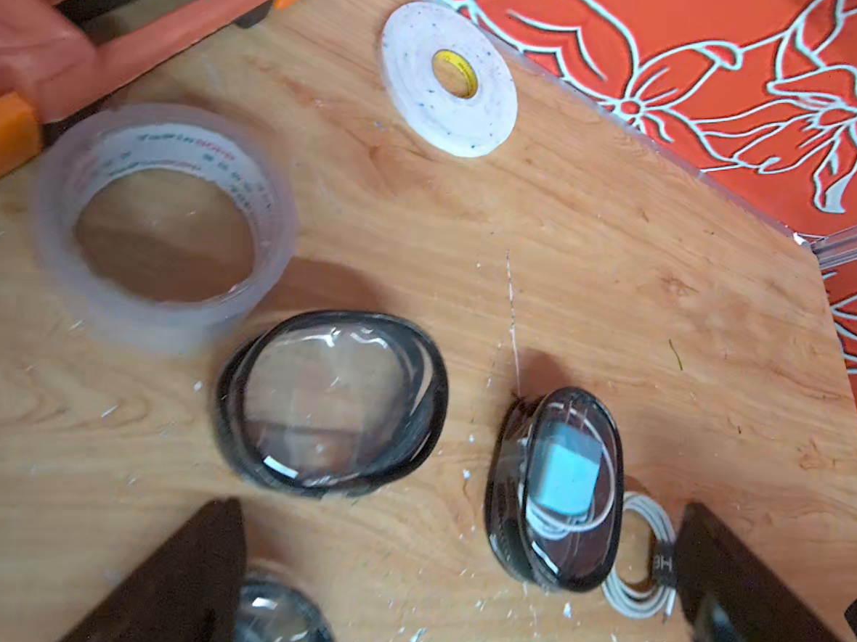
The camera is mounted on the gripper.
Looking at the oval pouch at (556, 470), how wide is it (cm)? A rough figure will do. 9 centimeters.
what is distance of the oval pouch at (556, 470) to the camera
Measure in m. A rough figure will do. 0.29 meters.
